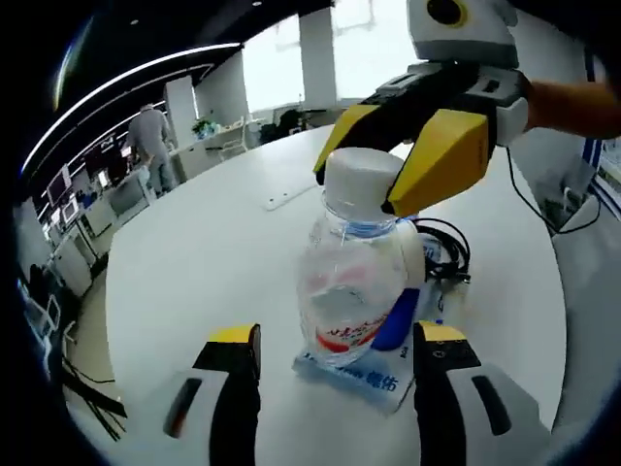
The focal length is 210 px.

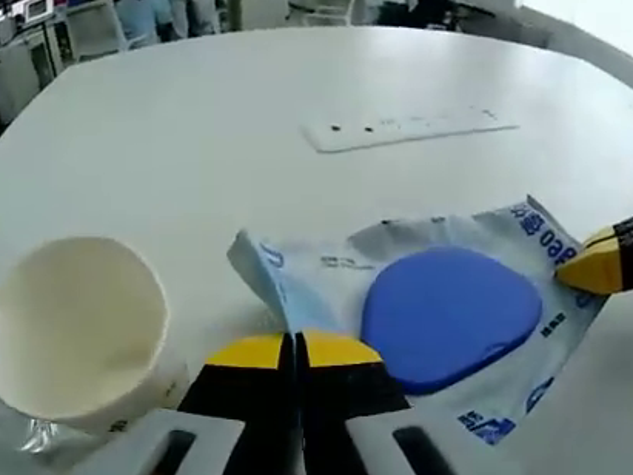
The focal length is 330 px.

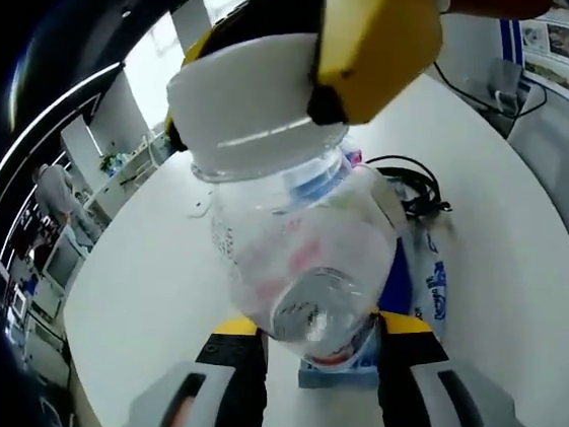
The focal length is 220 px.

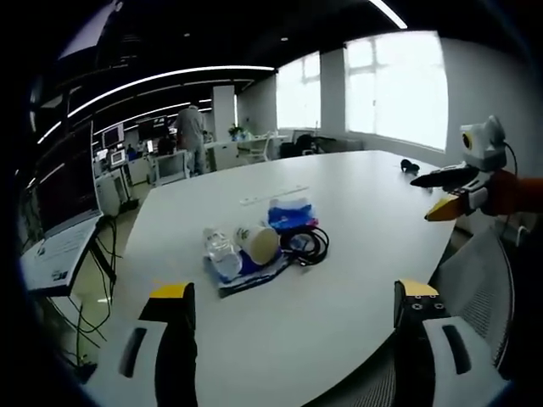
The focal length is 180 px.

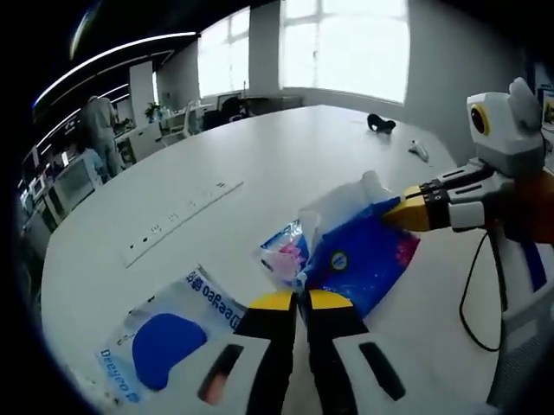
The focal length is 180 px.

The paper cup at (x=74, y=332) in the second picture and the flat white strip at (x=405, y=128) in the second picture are 33.5cm apart.
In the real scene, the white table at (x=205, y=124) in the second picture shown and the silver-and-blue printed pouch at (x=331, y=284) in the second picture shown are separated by 25.1cm, point to point.
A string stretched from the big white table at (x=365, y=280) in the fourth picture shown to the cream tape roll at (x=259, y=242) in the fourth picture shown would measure 21.7cm.
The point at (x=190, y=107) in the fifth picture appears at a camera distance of 175.0cm.
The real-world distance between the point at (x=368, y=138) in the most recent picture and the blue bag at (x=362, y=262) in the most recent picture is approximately 67.7cm.
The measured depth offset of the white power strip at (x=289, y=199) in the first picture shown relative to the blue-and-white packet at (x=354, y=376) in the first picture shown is 27.6cm.
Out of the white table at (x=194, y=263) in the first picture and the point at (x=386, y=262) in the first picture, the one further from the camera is the white table at (x=194, y=263) in the first picture.
